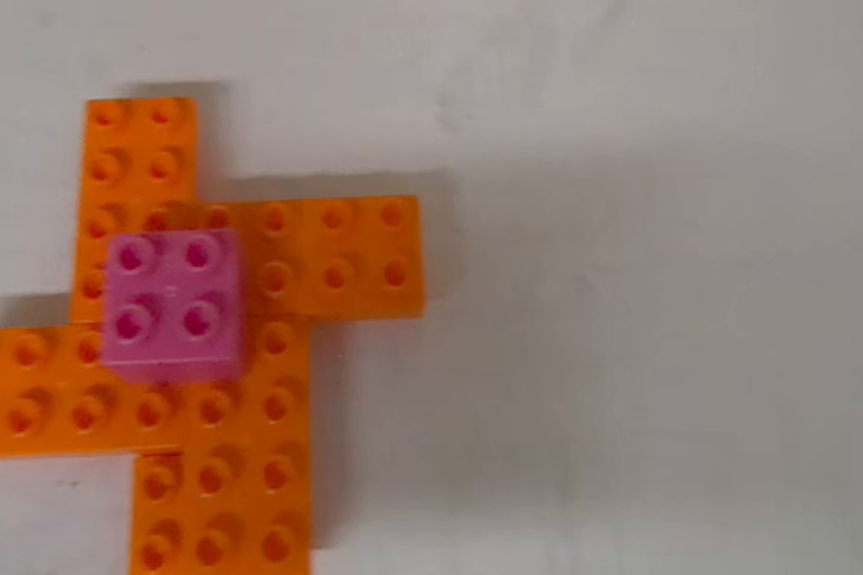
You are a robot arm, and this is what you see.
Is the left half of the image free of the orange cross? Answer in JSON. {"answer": "no"}
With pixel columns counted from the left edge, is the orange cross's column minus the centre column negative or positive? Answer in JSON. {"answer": "negative"}
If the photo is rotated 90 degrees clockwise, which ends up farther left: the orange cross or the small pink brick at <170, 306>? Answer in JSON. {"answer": "the orange cross"}
